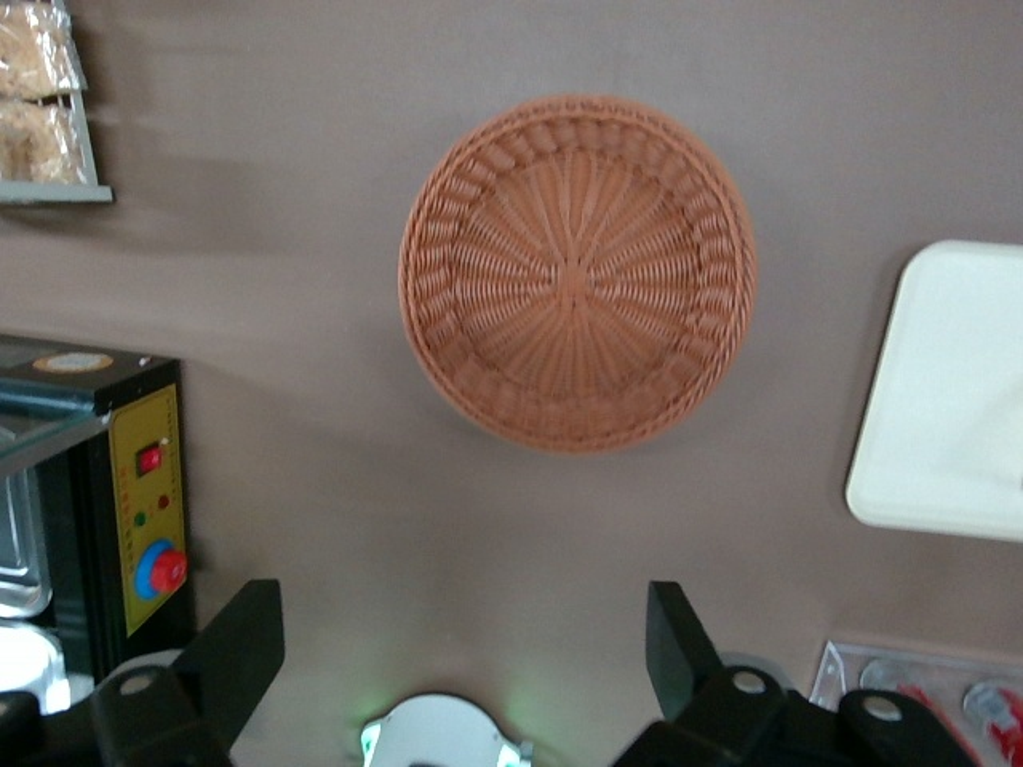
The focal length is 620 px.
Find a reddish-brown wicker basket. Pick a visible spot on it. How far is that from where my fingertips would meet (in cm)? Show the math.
Where the fingertips would meet: at (469, 590), depth ≈ 16.3 cm
Reddish-brown wicker basket: at (576, 272), depth ≈ 54.7 cm
Forward = object depth − fingertip depth = 54.7 − 16.3 = 38.4 cm
Right of the fingertips ≈ 6.5 cm
Down from the fingertips ≈ -15.8 cm
Total distance = √(forward² + right² + down²) = √(38.4² + 6.5² + (-15.8)²) = 42.0 cm
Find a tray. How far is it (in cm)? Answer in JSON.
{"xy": [943, 401], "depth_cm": 56.1}
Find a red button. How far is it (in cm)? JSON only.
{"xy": [170, 571], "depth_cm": 62.1}
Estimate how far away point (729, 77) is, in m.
0.504
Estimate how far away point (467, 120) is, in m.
0.533
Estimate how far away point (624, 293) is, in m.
0.549
